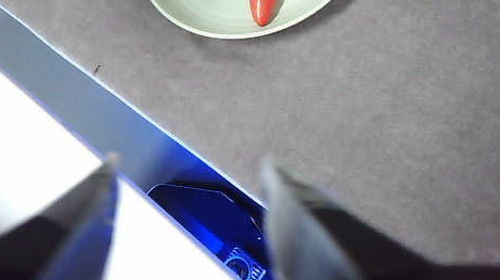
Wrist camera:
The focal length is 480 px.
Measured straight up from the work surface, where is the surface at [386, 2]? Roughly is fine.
Its height is 0 millimeters.

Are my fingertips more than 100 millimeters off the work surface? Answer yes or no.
Yes

